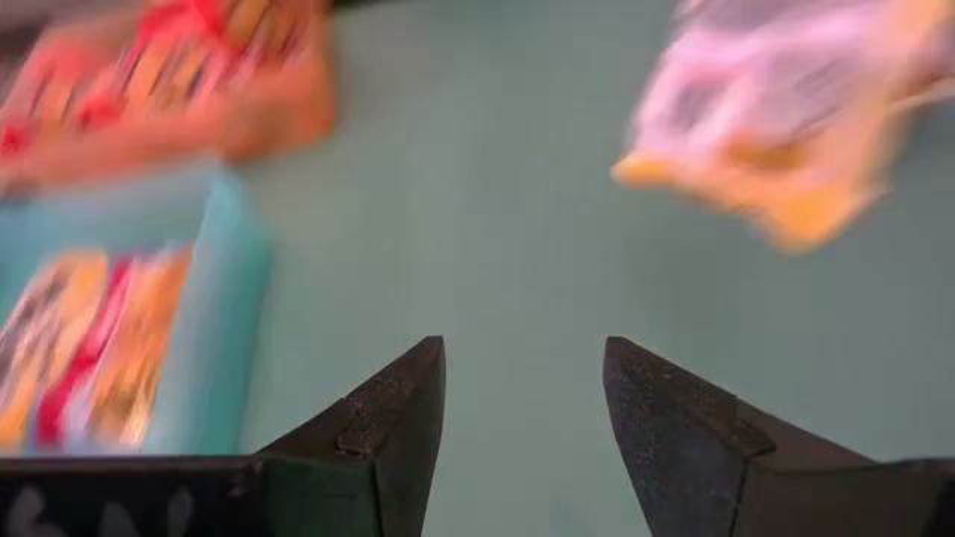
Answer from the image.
If this picture were rotated 90 degrees counterclockwise, which of the multicoloured packet near (54,312) or the multicoloured pack near (787,82) would be further left?
Answer:
the multicoloured pack
Which wording, farther from or closer to, turns 'the multicoloured pack near (787,82) is ___ the lens than the multicoloured packet near (54,312)' into a correct statement?
Answer:
closer to
Suppose a calibration error shifted a marker from the multicoloured pack near (787,82) to the multicoloured packet near (54,312). In which direction is the shift, right or left?
Answer:
left
If the image were flipped so that left becomes right, which side of the multicoloured packet near (54,312) would the multicoloured pack near (787,82) be on, left or right?
Answer:
left
Is it correct to say that the multicoloured packet near (54,312) sits farther from the camera than the multicoloured pack near (787,82)?
Answer:
yes
